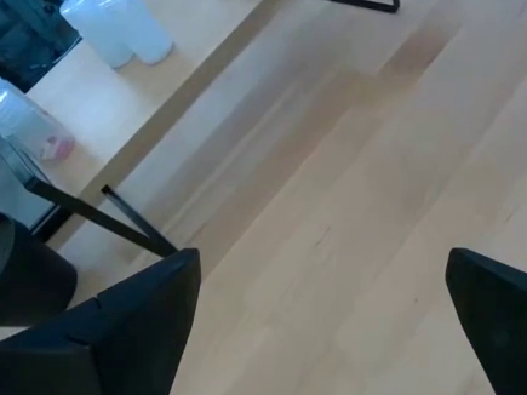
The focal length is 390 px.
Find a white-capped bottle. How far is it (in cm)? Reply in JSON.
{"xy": [145, 36], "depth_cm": 33.6}
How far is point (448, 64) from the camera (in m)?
0.424
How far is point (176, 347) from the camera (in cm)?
8.9
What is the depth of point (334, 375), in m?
0.313
